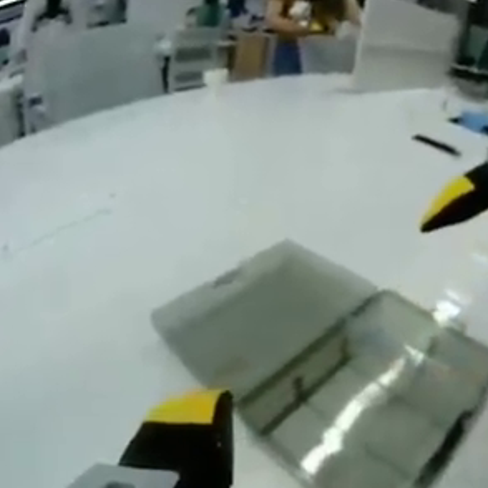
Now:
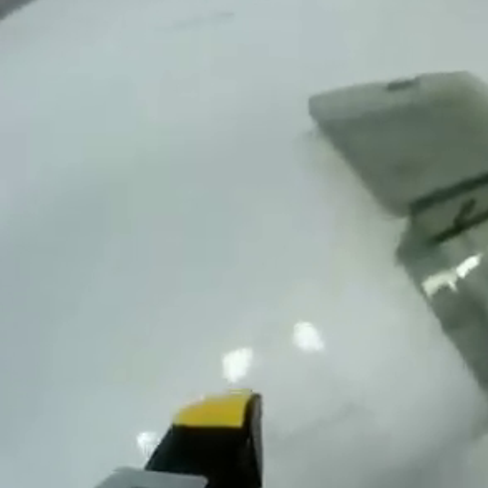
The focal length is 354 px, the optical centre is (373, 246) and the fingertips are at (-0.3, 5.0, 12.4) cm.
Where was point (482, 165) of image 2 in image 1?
[309, 334]
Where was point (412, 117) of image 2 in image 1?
[241, 304]
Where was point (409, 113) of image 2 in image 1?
[238, 301]
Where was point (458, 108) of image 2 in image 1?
[282, 282]
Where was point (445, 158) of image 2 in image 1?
[274, 339]
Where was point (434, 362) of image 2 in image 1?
out of view
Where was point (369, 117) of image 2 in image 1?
[203, 317]
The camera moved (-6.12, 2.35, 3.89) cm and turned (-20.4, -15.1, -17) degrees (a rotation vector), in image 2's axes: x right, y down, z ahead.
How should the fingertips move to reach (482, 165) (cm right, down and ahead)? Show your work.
In image 1: (309, 334)
Lens distortion: too large to triangulate
Depth by eye: about 25.5 cm
Right of the camera: about 8.2 cm
Down from the camera: about -6.1 cm
Offset = (right, down, depth) - fingertips = (8.2, -6.1, 25.5) - (-0.3, 5.0, 12.4) = (8.5, -11.1, 13.1) cm
Would closing now pinch that exact spot? no
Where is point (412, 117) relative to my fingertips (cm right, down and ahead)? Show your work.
In image 1: (241, 304)
Lens distortion: too large to triangulate
Depth by eye: about 26.9 cm
Right of the camera: about 3.1 cm
Down from the camera: about -10.3 cm
Offset = (right, down, depth) - fingertips = (3.1, -10.3, 26.9) - (-0.3, 5.0, 12.4) = (3.4, -15.3, 14.5) cm
Would closing now pinch that exact spot? no
